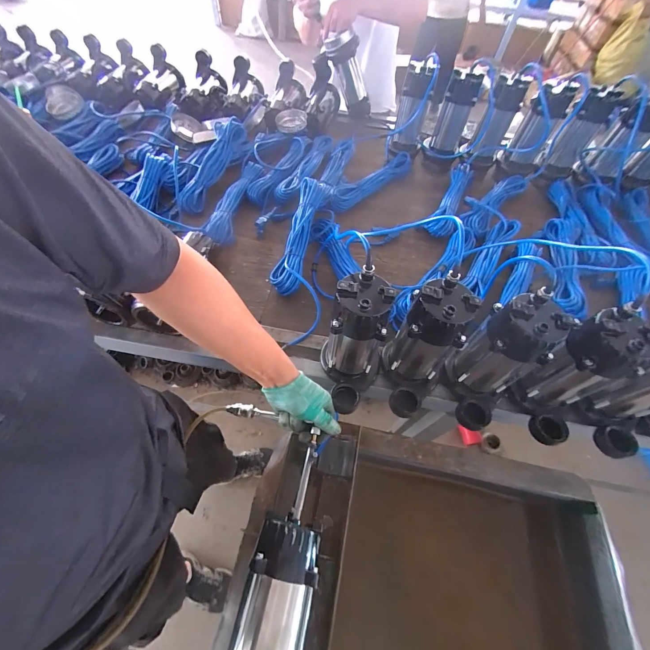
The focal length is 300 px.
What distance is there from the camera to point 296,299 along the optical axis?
0.723 m

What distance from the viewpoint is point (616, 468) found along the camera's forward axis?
1.135 meters

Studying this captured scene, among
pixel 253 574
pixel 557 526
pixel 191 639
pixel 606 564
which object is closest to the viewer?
pixel 253 574

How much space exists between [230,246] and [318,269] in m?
0.247

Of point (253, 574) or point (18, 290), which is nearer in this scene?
point (18, 290)

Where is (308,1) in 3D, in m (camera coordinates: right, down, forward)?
(-0.049, -0.960, 0.888)

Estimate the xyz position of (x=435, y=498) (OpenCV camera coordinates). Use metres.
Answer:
(0.251, 0.393, 0.681)

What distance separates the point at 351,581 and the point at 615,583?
17.35 inches

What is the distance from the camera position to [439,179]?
102.1 centimetres

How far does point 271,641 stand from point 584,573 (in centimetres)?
57.4

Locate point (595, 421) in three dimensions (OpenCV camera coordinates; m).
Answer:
(0.525, 0.187, 0.582)

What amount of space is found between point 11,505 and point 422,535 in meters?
0.703

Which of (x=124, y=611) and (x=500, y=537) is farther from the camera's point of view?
(x=500, y=537)

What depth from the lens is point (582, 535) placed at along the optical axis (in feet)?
1.851

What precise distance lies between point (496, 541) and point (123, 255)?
81.1 cm

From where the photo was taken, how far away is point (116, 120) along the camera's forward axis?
3.289 feet

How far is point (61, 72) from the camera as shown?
1.053m

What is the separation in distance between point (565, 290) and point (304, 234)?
63.5cm

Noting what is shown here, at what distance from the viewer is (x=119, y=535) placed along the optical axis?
0.969ft

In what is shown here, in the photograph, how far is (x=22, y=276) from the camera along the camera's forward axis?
19.7cm

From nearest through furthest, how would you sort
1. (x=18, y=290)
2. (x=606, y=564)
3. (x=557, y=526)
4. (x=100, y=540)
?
(x=18, y=290) < (x=100, y=540) < (x=606, y=564) < (x=557, y=526)

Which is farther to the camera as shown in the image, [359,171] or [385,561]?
[359,171]

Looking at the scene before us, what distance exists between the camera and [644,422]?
57.0 centimetres
